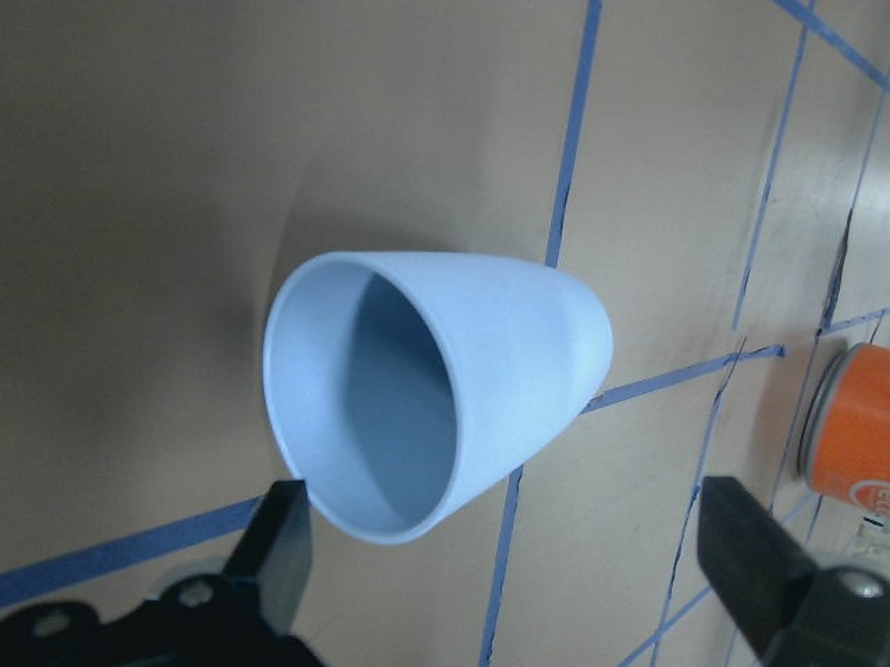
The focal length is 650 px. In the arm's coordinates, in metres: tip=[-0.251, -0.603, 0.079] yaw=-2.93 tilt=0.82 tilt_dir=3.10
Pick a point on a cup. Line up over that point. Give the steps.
Cup: at (422, 371)
Going straight down, the gripper lands at: (474, 473)
Gap right in the picture ≈ 0.042 m (measured parallel to the ground, though from here the point appears left of the landing spot)
Gap up in the picture ≈ -0.008 m (measured parallel to the ground, though from here the point appears above the landing spot)
Picture right, in the arm's axes = (cos(yaw), sin(yaw)) = (cos(-2.93), sin(-2.93)) = (-0.978, -0.210)
Picture up, in the arm's axes = (-sin(yaw), cos(yaw)) = (0.210, -0.978)
Move = gap right · picture right + gap up · picture up = 0.042 · (-0.978, -0.210) + (-0.008) · (0.210, -0.978) = (-0.043, -0.001) m
Goal = tip + move = (-0.251, -0.603) + (-0.043, -0.001) = (-0.294, -0.604) m
Length of the move = √((-0.043)² + (-0.001)²) = 0.043 m
Lined up before moving (within 0.02 m)? 0.043 ≥ 0.02, so no
